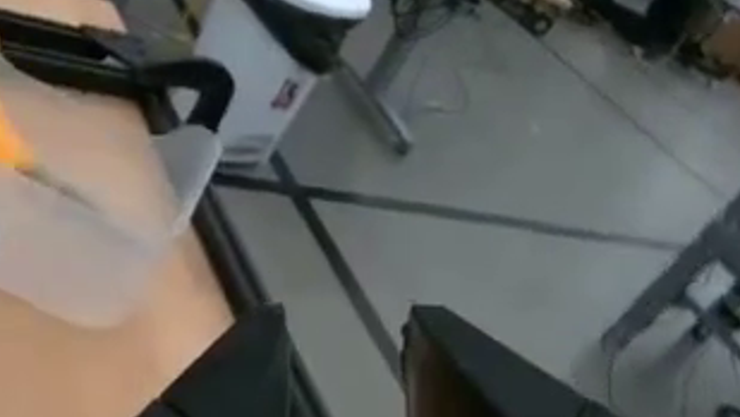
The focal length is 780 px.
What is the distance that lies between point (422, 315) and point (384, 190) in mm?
2697

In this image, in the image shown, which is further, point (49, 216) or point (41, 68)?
point (41, 68)

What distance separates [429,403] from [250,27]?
2195 millimetres

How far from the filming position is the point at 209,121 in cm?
69.5

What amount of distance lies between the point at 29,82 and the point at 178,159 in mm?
181

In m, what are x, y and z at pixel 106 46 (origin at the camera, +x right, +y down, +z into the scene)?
(-0.233, -0.142, 0.658)

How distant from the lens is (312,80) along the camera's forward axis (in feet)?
7.692

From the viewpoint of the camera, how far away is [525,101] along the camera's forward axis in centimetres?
441.1

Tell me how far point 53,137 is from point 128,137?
66 mm

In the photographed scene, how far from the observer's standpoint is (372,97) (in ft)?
10.738

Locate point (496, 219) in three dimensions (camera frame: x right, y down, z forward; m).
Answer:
(0.473, 0.040, 3.078)

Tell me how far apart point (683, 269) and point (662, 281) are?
81 mm

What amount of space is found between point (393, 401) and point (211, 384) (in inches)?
74.37

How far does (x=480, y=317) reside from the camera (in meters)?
2.447

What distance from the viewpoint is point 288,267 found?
2.140 meters

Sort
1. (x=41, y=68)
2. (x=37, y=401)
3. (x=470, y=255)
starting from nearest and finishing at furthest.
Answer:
(x=37, y=401) < (x=41, y=68) < (x=470, y=255)

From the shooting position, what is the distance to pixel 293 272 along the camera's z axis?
2133 millimetres

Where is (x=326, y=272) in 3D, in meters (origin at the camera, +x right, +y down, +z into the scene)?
(-0.131, 0.179, 2.213)

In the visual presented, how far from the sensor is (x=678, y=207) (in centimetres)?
435.1

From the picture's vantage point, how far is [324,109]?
10.156ft

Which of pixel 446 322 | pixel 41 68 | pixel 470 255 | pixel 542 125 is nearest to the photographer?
pixel 446 322

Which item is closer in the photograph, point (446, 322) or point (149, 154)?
point (446, 322)

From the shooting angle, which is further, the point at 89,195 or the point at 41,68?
the point at 41,68
